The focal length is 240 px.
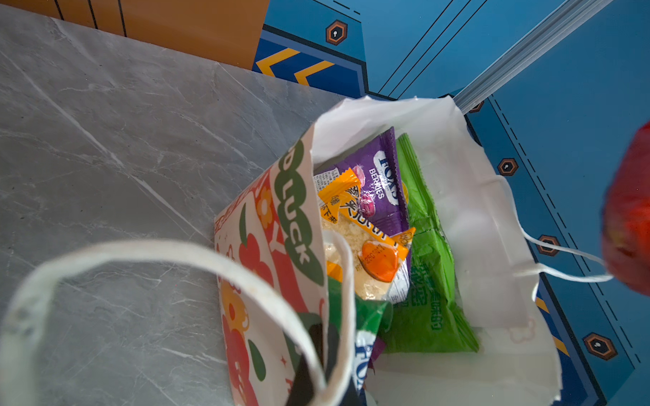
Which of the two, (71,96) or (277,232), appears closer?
(277,232)

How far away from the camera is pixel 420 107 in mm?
186

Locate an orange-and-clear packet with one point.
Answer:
(371, 251)

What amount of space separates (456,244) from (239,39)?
1.543ft

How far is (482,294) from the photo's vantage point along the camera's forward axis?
7.27 inches

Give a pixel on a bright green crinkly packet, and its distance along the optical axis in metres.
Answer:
(430, 287), 0.204 metres

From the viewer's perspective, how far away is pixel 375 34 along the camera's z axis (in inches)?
19.12

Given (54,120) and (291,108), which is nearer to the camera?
(54,120)

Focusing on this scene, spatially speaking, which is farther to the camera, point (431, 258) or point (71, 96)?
point (71, 96)

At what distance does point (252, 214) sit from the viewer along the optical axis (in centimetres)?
15.6

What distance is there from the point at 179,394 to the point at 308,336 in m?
0.26

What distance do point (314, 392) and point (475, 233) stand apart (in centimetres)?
17.9

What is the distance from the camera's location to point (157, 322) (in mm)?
262

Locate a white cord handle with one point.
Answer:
[167,251]

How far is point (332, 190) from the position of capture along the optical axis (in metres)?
0.18

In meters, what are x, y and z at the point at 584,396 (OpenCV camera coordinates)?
(0.543, 0.379, 0.508)

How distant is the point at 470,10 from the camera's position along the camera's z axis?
485 millimetres

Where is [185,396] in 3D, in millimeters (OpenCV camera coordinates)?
(-146, 189, 251)

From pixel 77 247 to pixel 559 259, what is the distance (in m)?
0.85

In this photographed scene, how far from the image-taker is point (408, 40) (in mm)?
514
